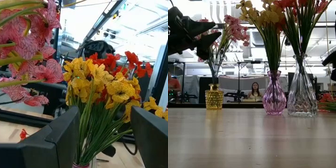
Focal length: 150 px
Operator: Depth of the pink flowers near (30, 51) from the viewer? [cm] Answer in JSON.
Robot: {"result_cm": 11.3}
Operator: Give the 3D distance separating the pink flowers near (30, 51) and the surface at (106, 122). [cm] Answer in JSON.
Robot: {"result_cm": 17.6}
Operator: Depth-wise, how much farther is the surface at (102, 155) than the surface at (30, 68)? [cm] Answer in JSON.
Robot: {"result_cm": 41.7}
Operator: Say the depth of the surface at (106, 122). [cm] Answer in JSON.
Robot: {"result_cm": 24.6}
